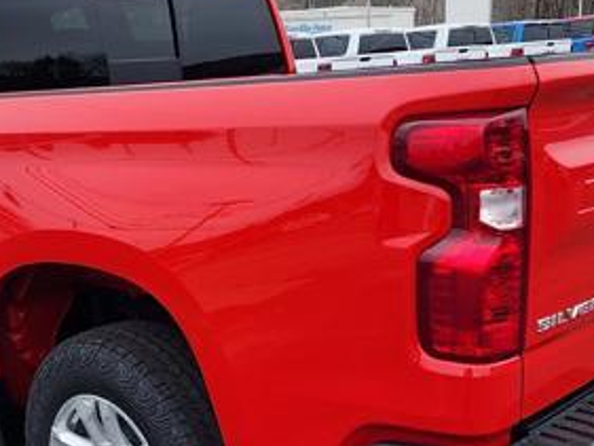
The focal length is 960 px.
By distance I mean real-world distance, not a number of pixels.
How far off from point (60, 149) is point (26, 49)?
982mm

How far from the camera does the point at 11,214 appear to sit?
272cm

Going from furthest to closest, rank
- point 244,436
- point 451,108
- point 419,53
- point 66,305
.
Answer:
point 419,53, point 66,305, point 244,436, point 451,108

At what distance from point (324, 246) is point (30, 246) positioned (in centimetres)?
104

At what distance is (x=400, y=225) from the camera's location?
1.92 m

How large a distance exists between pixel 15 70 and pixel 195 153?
1.39m

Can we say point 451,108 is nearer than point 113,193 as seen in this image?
Yes

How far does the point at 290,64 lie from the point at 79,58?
4.06 feet

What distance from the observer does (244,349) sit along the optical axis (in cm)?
222

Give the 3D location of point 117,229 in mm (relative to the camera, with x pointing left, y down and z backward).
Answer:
(458, 16, -2419)

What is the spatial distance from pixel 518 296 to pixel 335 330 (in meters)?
0.38

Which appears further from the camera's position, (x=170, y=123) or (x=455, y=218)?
(x=170, y=123)

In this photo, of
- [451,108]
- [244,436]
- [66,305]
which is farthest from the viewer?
[66,305]

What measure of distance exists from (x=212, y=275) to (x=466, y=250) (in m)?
0.63

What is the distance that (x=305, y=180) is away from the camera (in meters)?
2.04

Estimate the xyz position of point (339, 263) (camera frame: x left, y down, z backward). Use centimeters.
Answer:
(-9, 8, -201)

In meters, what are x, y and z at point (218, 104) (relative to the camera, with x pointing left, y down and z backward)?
(0.18, -0.27, -2.19)

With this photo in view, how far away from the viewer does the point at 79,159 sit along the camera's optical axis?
252 centimetres

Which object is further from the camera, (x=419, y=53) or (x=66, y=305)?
(x=419, y=53)

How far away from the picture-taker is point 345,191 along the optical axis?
1.98 m

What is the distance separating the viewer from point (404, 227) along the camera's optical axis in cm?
192

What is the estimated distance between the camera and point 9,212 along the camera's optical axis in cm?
272

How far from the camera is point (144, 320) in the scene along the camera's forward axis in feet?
9.38
